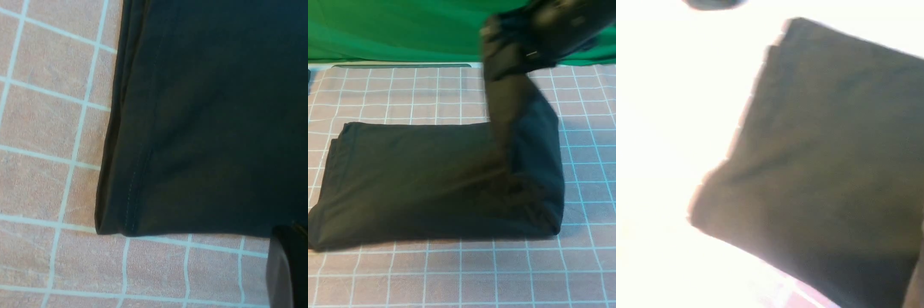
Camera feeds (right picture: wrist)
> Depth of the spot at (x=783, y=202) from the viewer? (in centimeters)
40.8 centimeters
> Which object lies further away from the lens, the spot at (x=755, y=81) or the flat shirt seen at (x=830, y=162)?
The spot at (x=755, y=81)
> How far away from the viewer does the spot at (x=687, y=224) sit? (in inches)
18.2 inches
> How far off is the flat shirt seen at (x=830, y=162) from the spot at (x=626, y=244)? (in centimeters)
28.2 centimeters
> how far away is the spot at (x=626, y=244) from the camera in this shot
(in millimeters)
501 millimeters
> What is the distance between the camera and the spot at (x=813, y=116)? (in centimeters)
40.0 centimeters
